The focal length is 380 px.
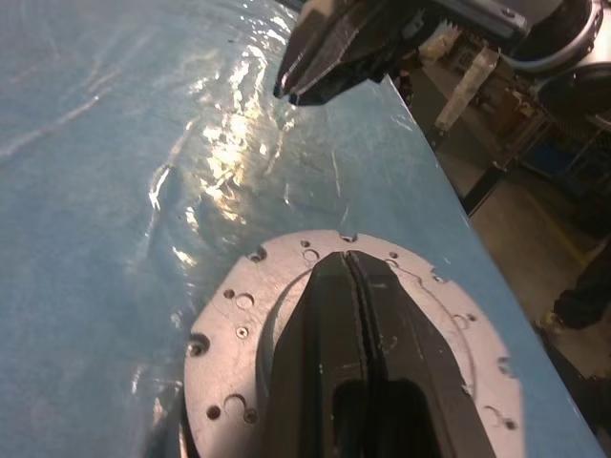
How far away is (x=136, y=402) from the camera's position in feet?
0.38

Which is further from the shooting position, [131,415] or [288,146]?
[288,146]

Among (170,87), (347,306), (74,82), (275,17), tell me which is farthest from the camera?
(275,17)

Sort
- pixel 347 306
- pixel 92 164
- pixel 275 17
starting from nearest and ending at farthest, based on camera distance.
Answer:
1. pixel 347 306
2. pixel 92 164
3. pixel 275 17

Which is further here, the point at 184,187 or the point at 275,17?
the point at 275,17

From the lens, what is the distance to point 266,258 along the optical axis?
114mm

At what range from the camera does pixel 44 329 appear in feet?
0.39

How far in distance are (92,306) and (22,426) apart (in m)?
0.04

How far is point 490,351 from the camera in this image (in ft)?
0.37

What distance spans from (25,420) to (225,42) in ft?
1.18

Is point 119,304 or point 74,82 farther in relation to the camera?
point 74,82

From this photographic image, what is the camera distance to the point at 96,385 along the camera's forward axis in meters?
0.11

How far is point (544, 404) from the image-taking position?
0.18 m

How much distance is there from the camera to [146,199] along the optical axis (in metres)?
0.18

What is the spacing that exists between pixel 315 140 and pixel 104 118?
0.471 feet

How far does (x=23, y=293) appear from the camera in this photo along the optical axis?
0.12 m

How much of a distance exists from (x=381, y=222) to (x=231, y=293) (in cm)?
15.2

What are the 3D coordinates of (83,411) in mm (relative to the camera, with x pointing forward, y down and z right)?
(107, 52, -64)

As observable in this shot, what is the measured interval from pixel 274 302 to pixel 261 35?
1.335 ft

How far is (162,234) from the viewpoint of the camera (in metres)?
0.17

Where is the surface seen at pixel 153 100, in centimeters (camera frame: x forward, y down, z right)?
(23.9, -8.5, -9.8)

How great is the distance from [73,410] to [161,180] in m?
0.11

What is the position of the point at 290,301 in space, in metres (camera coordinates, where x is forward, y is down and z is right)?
(0.105, 0.019, -0.004)
